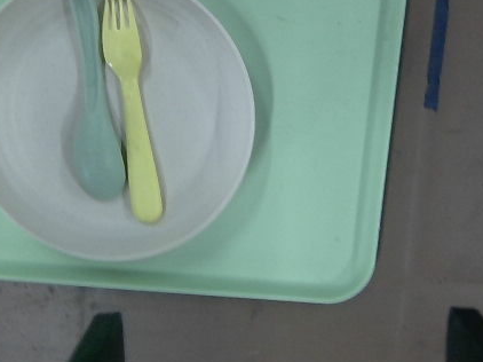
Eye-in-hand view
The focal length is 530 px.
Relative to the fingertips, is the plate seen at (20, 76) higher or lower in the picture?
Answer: higher
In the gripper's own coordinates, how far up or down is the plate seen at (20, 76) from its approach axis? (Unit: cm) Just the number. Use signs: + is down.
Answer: -7.5
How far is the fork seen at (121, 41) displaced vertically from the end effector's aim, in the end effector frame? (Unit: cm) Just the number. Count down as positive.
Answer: -9.8
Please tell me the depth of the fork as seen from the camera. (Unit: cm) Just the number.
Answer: 35.9
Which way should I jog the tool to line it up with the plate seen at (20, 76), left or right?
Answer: left
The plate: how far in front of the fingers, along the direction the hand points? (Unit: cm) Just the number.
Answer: 22.0
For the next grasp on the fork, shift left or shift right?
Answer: left
